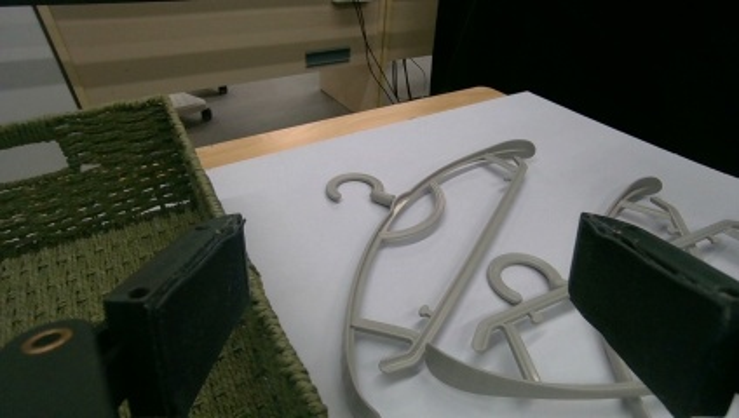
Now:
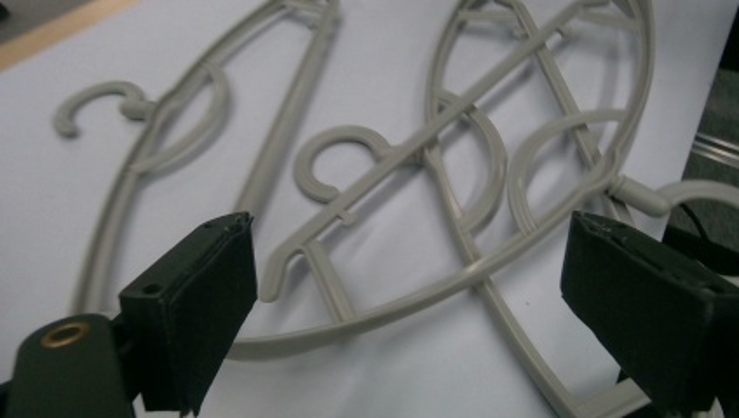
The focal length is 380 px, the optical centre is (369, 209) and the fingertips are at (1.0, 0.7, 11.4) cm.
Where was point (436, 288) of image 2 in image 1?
[597, 387]
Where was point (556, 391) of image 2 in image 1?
out of view
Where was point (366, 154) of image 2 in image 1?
[542, 280]
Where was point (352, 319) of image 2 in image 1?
[538, 383]
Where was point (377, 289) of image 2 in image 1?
[554, 372]
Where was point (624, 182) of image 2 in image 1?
out of view
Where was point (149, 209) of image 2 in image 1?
[383, 265]
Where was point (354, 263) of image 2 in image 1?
[534, 348]
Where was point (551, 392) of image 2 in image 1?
out of view
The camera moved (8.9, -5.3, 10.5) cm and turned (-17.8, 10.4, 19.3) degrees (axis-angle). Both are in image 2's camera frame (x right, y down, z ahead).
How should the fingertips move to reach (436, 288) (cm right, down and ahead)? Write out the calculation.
Same point in image 1: (597, 387)
Lens distortion: small
With the camera's turn undone = (597, 387) rotated by (17.8, -10.4, -19.3) degrees = (522, 190)
Disparity in y = 190 − 288 = -98 px
Pixels from centre = 190 − 209 = -19 px
Depth = (focal length × move down − pixels from centre × move ahead) ÷ disparity = (380 × (-5.3) − (-19) × 10.5) ÷ (-98) = (-2014 − (-199.5)) ÷ (-98) = -1814.5 ÷ (-98) = 18.5 cm
Right of the camera = (x − centre x) × depth ÷ focal length = (436 − 369) × 18.5 ÷ 380 = 3.3 cm
Down from the camera = (y − centre y) × depth ÷ focal length = (288 − 209) × 18.5 ÷ 380 = 3.8 cm
Offset = (right, down, depth) − fingertips = (3.3, 3.8, 18.5) − (1.0, 0.7, 11.4) = (2.3, 3.1, 7.1) cm
Between the fingers? no
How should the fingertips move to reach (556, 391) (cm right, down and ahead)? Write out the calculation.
Same point in image 1: out of view, so can't triangulate
Depth ≈ 16.2 cm
Right of the camera ≈ 8.1 cm
Down from the camera ≈ 7.9 cm
Offset = (right, down, depth) − fingertips = (8.1, 7.9, 16.2) − (1.0, 0.7, 11.4) = (7.1, 7.2, 4.8) cm
Between the fingers? no
